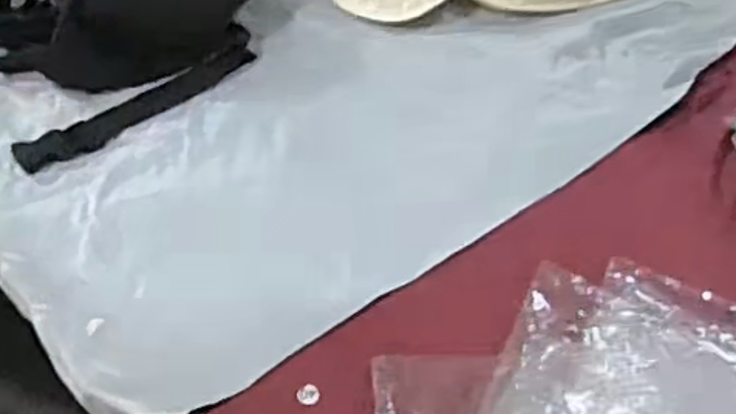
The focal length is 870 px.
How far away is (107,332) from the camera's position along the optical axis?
1.848ft

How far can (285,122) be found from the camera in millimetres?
719

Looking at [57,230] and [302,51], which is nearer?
[57,230]

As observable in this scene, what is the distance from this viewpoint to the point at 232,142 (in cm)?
69.4

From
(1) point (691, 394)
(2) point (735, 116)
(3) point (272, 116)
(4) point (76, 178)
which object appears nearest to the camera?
(1) point (691, 394)

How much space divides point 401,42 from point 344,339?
0.33m

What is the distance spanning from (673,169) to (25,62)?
0.54 m

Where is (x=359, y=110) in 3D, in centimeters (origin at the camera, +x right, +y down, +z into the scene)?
(-0.9, -8.2, 73.9)

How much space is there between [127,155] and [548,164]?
1.117 feet

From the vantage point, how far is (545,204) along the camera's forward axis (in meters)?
0.69

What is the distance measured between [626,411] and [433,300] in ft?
0.48

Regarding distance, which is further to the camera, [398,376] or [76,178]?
[76,178]

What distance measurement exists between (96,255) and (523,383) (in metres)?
0.30

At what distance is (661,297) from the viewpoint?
0.60m

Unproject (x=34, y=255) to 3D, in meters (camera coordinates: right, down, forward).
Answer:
(-0.232, 0.034, 0.587)

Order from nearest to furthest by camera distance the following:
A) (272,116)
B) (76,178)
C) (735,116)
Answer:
1. (76,178)
2. (272,116)
3. (735,116)

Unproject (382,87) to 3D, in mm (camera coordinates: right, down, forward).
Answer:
(11, -104, 762)

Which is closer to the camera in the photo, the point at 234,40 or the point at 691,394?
the point at 691,394

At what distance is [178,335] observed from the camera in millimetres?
574

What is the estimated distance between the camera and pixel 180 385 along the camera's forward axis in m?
0.56

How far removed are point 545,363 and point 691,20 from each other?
514 mm

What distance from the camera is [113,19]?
0.71m

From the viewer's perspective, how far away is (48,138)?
2.160 ft
